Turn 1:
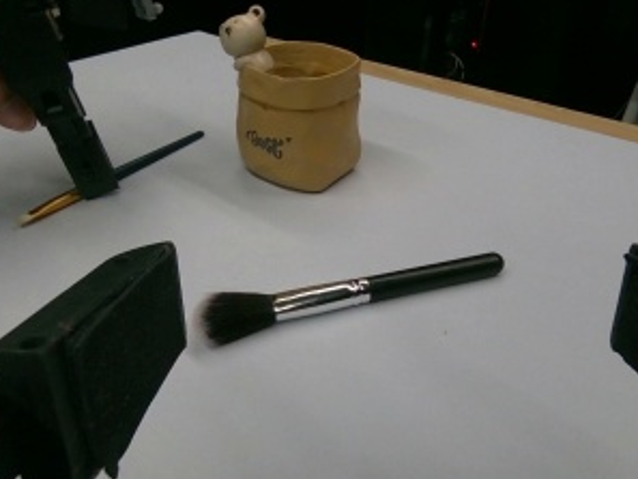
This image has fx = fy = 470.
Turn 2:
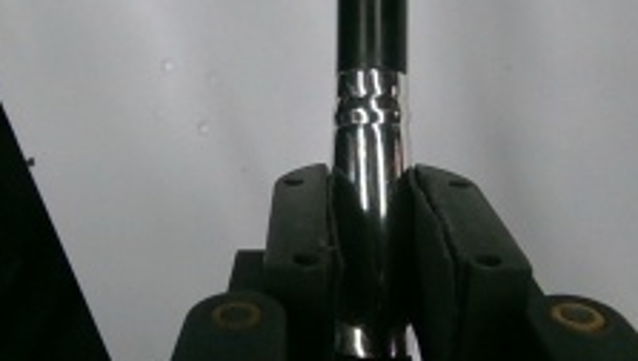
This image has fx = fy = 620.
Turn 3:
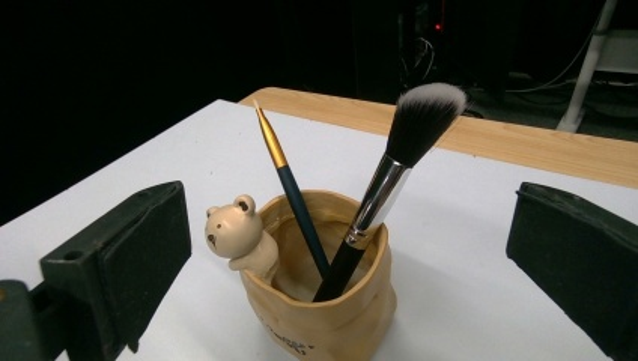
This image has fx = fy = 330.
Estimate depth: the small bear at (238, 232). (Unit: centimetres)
14.3
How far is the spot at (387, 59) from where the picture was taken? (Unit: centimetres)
141.7
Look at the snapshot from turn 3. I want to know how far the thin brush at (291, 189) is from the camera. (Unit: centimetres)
17.9
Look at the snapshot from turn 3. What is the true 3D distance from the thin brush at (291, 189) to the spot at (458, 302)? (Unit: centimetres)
12.3
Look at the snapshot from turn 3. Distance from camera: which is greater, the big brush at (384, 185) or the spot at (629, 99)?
spot at (629, 99)
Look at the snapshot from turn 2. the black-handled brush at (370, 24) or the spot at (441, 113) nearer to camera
black-handled brush at (370, 24)
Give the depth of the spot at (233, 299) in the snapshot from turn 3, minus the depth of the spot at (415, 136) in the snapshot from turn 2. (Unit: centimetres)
4.8
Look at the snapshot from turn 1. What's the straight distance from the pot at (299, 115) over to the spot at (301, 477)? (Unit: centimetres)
19.4
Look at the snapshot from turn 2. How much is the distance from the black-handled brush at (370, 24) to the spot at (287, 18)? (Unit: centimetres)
9.8
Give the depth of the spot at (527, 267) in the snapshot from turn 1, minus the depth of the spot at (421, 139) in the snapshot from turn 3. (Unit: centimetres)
11.0
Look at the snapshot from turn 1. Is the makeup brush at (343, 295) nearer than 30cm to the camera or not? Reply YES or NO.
YES
